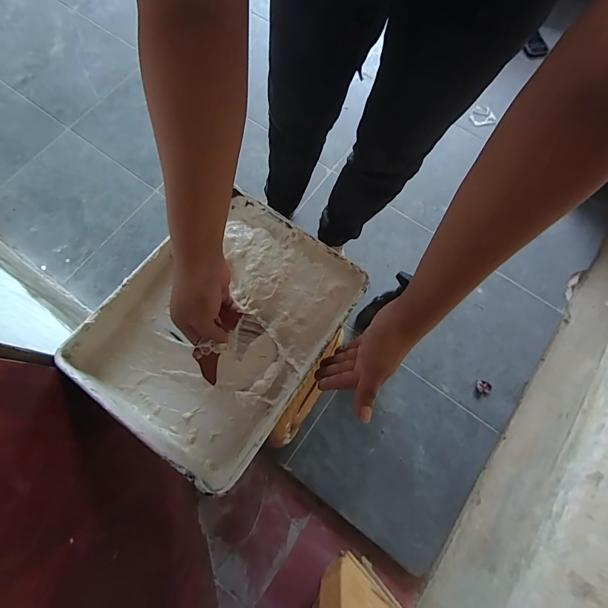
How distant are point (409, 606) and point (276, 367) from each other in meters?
0.78

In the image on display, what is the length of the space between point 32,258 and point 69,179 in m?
0.28

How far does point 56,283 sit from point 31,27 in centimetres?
97.9

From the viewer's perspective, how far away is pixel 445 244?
370mm

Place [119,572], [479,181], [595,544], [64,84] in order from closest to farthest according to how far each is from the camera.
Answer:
[479,181] < [119,572] < [595,544] < [64,84]

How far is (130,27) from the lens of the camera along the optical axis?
1224 mm

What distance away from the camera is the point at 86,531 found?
0.41 meters

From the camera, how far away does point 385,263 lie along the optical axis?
3.515 ft

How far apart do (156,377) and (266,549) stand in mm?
603

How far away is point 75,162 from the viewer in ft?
3.56

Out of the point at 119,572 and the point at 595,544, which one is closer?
the point at 119,572

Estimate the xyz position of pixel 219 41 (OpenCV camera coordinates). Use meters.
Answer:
(-0.075, -0.233, 0.309)

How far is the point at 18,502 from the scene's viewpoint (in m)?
0.32

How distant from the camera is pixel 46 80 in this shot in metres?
1.14

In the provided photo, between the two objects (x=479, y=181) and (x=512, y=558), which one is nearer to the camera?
(x=479, y=181)

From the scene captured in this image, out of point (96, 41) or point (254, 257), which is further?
point (96, 41)

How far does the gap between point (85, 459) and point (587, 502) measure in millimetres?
979

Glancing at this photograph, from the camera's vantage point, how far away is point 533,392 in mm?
1034

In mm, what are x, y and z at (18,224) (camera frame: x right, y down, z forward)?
(-828, -231, 987)

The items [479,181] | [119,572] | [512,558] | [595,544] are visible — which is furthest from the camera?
[512,558]

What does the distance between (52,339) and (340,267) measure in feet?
1.45

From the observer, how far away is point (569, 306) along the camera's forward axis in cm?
109.4

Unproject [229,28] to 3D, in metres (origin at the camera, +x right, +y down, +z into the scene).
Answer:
(-0.066, -0.242, 0.307)
